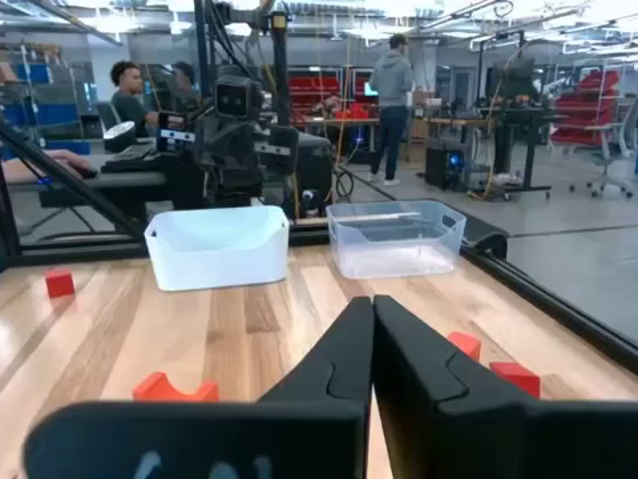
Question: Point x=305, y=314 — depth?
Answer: 53.0 cm.

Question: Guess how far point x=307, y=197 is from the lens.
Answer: 164.7 cm.

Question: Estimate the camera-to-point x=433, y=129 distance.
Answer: 524.2 cm.

